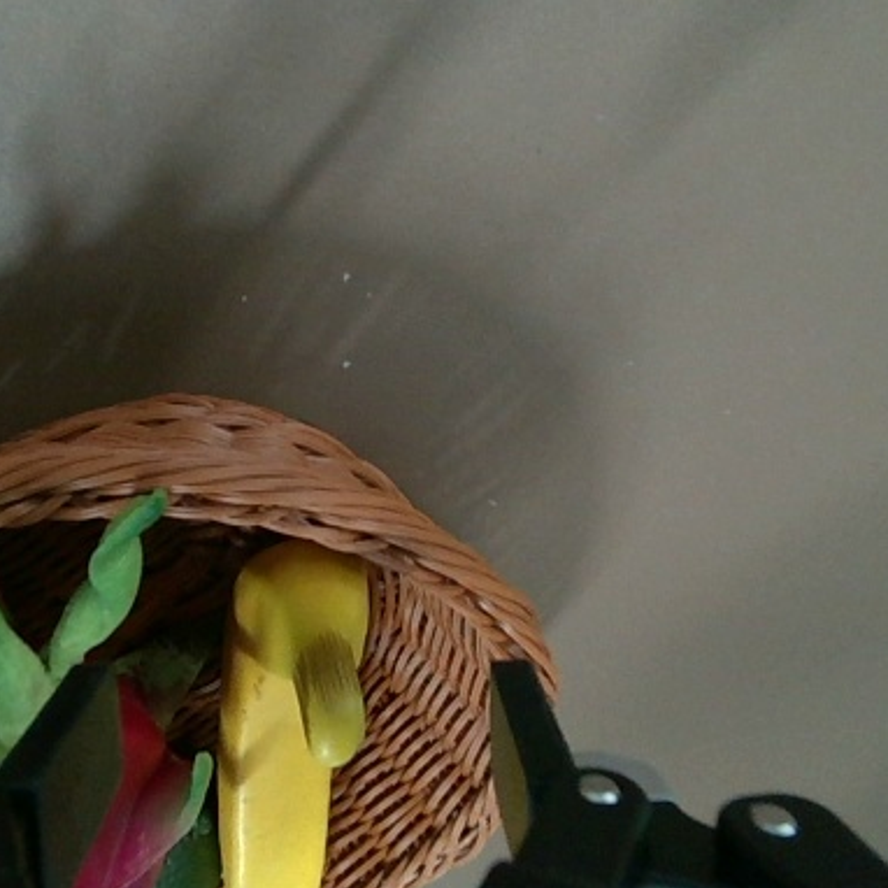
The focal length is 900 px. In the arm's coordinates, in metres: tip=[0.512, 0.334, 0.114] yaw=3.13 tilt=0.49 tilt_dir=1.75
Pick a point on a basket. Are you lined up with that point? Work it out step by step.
Basket: at (252, 477)
Going straight down, the gripper lands at: (289, 504)
Error right in the image ≈ -0.008 m
Error up in the image ≈ 0.008 m
Image right, in the arm's axes = (cos(yaw), sin(yaw)) = (cos(3.13), sin(3.13)) = (-1.000, 0.012)
Image up, in the arm's axes = (-sin(yaw), cos(yaw)) = (-0.012, -1.000)
Move = error right × image right + error up × image up = -0.008 × (-1.000, 0.012) + 0.008 × (-0.012, -1.000) = (0.008, -0.008) m
Goal = tip + move = (0.512, 0.334) + (0.008, -0.008) = (0.520, 0.326) m
Length of the move = √(0.008² + (-0.008)²) = 0.011 m
Lined up (within 0.02 m)? 0.011 < 0.02, so yes
